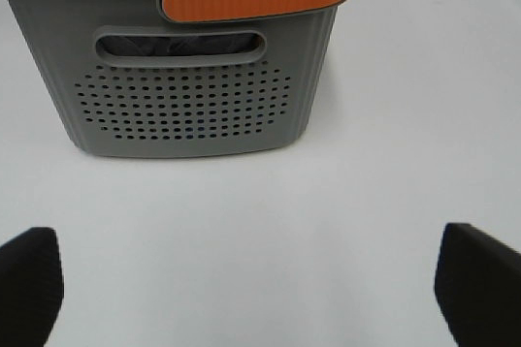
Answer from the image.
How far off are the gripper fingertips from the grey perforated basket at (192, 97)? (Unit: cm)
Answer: 26.8
